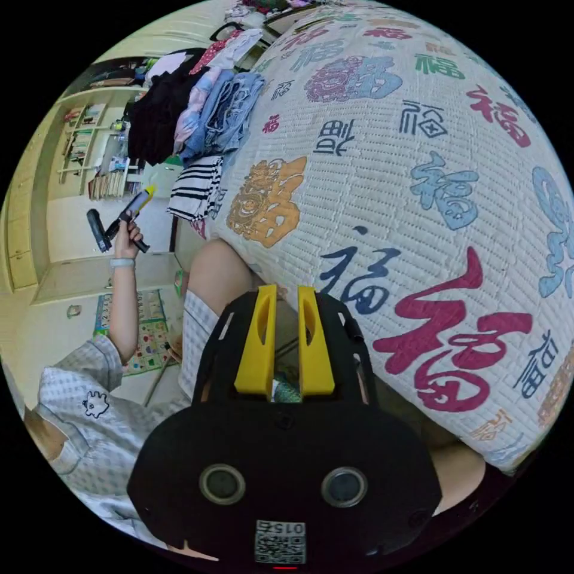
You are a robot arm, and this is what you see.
What distance separates pixel (247, 406) from the camera? [inches] No need to be exact.
about 2 inches

So how far away from us is pixel (268, 420) in this picture? [inches] No need to be exact.
about 2 inches

Camera-to-pixel (249, 420) range? [inches] No need to be exact.
about 2 inches

Is it more than 1 inch from the camera to pixel (358, 418)? Answer yes or no.
yes

